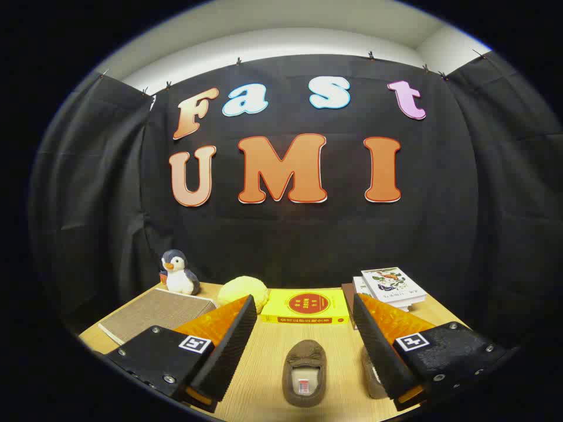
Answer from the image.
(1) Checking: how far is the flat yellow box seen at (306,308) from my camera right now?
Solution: Somewhere near 503 mm.
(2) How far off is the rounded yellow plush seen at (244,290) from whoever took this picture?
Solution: Around 514 mm.
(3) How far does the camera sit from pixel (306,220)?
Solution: 749 mm, roughly.
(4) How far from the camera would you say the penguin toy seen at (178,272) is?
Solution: About 594 mm.
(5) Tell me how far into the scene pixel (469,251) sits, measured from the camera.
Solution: Around 556 mm.
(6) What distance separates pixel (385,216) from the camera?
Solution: Roughly 704 mm.
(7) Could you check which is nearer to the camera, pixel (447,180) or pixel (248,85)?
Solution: Pixel (447,180) is in front.
